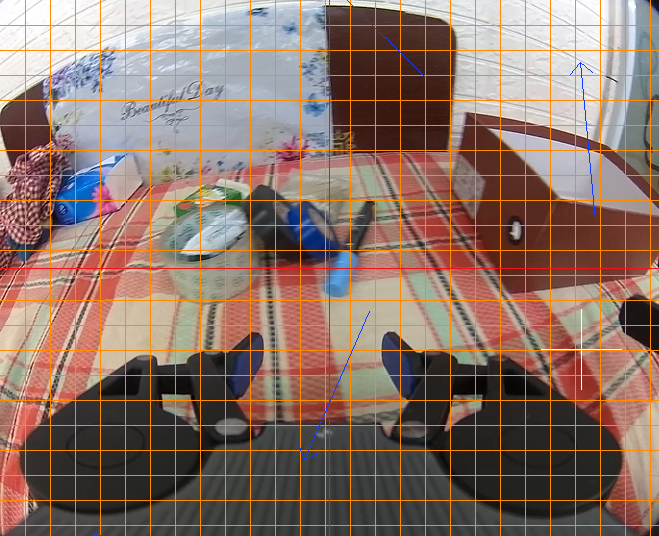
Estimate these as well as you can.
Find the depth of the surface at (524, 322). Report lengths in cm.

21.8 cm

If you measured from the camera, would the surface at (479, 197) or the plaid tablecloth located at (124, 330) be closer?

the plaid tablecloth located at (124, 330)

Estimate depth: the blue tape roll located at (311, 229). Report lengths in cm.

25.7 cm

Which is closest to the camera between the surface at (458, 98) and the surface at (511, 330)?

the surface at (511, 330)

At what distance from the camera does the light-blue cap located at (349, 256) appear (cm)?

26.4 cm

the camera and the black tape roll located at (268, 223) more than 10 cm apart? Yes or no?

yes

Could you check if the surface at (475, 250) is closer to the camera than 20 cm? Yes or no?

no

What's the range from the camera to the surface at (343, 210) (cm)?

34.3 cm

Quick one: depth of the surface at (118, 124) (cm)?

36.8 cm

